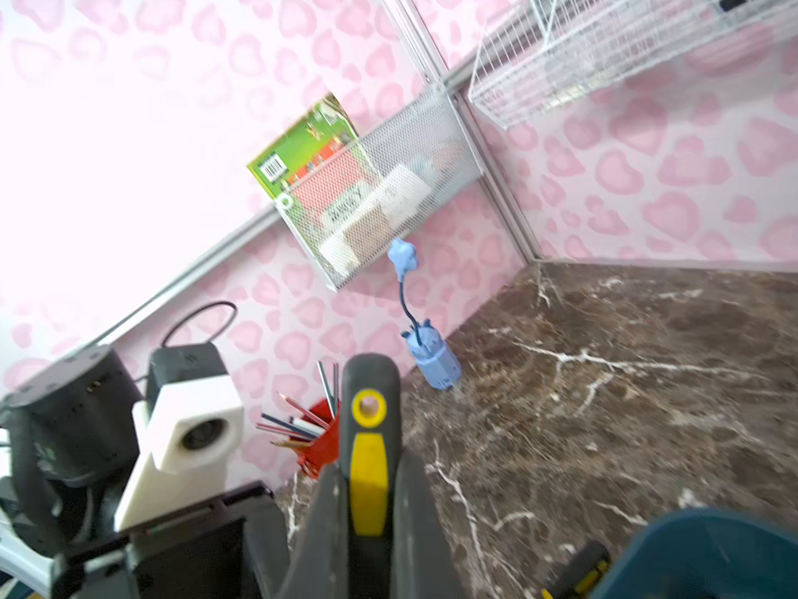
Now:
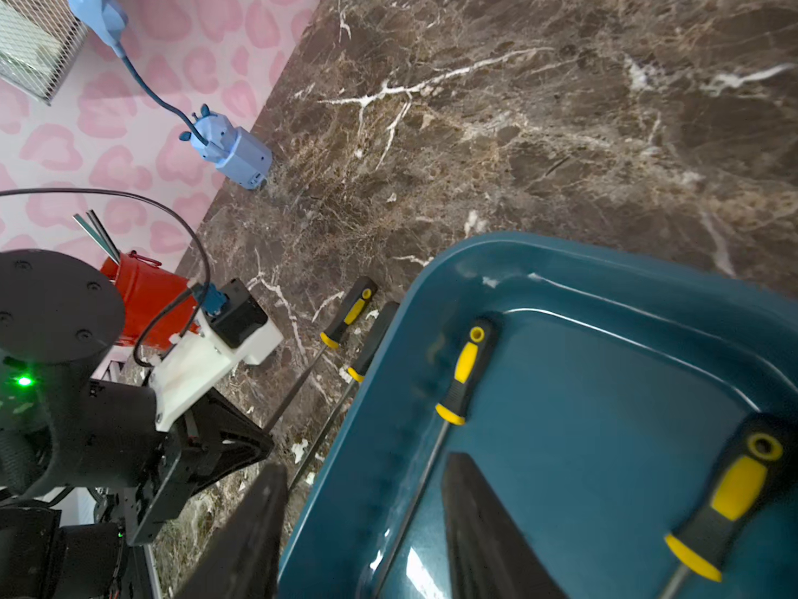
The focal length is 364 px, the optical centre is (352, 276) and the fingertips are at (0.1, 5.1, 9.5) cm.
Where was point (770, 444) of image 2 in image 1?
out of view
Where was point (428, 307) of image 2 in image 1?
[656, 559]
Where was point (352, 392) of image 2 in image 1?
out of view
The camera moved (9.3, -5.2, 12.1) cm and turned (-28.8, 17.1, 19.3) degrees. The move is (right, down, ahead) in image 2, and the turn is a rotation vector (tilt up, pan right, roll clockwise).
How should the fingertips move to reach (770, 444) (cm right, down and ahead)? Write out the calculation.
In image 1: out of view, so can't triangulate
Depth ≈ 13.3 cm
Right of the camera ≈ 15.3 cm
Down from the camera ≈ 5.7 cm
From the fingertips = (right, down, depth) - fingertips = (15.3, 5.7, 13.3) - (0.1, 5.1, 9.5) = (15.2, 0.6, 3.8) cm
Between the fingers? no
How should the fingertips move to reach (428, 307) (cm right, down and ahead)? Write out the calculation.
In image 1: (656, 559)
Lens distortion: small
Without the rotation = (656, 559) rotated by (28.8, -17.1, -19.3) degrees = (504, 251)
Parallax in x = 504 - 428 = 76 px
Pixels from centre = 504 - 352 = 152 px
Depth = (focal length * move right - pixels from centre * move ahead) / parallax = (364 * 9.3 - 152 * 12.1) / 76 = (3385.2 - 1839.2) / 76 = 1546 / 76 = 20.3 cm
Right of the camera = (x - centre x) * depth / focal length = (428 - 352) * 20.3 / 364 = 4.2 cm
Down from the camera = (y - centre y) * depth / focal length = (307 - 276) * 20.3 / 364 = 1.7 cm
From the fingertips = (right, down, depth) - fingertips = (4.2, 1.7, 20.3) - (0.1, 5.1, 9.5) = (4.1, -3.4, 10.8) cm
Between the fingers? no
